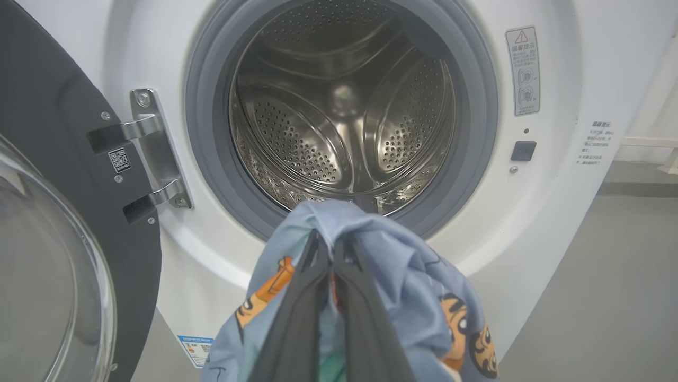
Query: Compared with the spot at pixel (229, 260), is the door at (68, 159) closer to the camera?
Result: yes
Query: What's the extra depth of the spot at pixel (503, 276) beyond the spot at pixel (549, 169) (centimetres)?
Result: approx. 6.5 centimetres
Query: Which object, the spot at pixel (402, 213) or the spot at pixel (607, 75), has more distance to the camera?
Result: the spot at pixel (402, 213)
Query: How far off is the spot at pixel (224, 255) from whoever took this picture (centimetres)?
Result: approx. 36.2 centimetres
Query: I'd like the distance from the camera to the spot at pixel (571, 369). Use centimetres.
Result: approx. 48.4 centimetres
